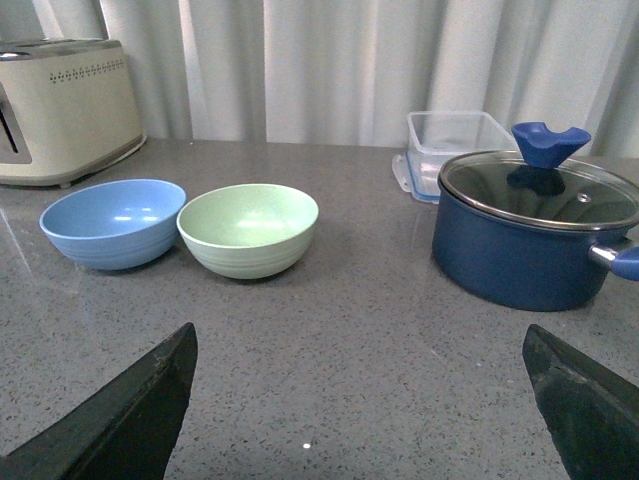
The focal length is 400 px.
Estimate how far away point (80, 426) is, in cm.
6.5
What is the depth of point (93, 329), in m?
0.32
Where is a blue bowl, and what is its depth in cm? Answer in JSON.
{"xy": [141, 229], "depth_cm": 35.4}
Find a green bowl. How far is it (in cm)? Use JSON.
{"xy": [250, 230], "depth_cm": 43.3}
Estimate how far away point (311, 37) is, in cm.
66.9
